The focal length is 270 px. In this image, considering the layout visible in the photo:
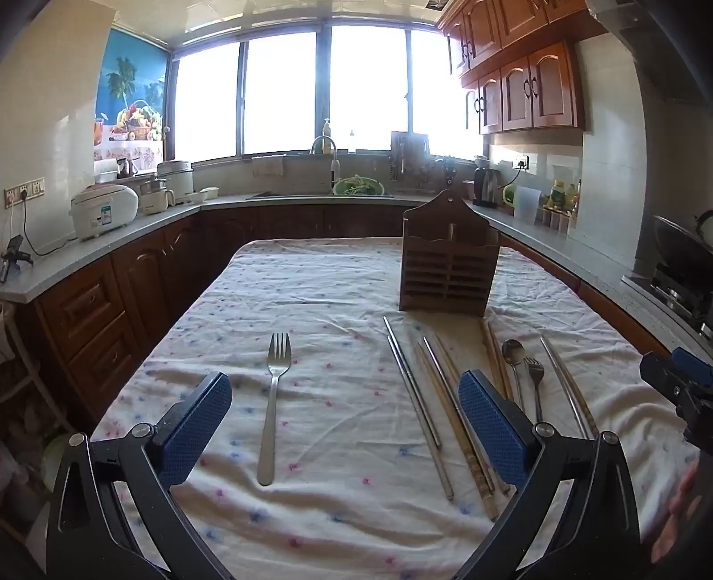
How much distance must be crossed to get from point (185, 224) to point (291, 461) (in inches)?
54.47

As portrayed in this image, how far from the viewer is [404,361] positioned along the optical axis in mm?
308

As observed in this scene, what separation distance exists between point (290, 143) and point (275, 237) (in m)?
0.95

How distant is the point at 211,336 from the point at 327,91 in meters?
2.06

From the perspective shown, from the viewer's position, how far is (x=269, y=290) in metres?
0.48

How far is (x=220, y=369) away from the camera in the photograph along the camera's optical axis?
0.932 feet

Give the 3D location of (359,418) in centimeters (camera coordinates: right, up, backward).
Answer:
(1.5, -11.5, -23.4)

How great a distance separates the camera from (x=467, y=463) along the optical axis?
0.593ft

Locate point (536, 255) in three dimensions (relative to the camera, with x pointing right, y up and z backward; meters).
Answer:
(0.600, 0.116, -0.693)

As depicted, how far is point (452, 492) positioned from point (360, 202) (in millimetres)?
1322

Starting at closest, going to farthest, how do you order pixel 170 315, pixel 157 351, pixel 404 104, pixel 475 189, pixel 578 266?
pixel 157 351, pixel 578 266, pixel 170 315, pixel 475 189, pixel 404 104

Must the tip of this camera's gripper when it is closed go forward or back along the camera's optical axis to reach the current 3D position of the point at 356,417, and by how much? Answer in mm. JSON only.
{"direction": "forward", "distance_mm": 105}

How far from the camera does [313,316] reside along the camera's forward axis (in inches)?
15.70

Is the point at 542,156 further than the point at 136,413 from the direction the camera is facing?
Yes

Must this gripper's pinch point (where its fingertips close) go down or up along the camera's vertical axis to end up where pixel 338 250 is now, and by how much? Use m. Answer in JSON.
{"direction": "up", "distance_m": 0.139}

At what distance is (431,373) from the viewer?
0.943 feet

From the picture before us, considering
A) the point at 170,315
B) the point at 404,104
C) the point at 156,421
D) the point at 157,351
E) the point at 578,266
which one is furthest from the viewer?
the point at 404,104

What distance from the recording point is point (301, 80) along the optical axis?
5.390 ft

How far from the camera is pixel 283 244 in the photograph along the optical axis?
69.2cm

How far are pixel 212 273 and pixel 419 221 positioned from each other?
4.632 feet

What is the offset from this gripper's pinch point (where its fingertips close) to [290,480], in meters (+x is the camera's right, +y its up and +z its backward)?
(-0.040, -0.108, -0.042)

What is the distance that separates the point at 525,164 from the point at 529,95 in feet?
2.03

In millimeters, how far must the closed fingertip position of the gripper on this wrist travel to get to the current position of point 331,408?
137

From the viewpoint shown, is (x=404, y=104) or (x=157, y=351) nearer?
(x=157, y=351)

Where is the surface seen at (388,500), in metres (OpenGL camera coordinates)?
(0.034, -0.152, -0.158)

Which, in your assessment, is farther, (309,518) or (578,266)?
(578,266)

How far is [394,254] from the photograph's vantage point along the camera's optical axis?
644 mm
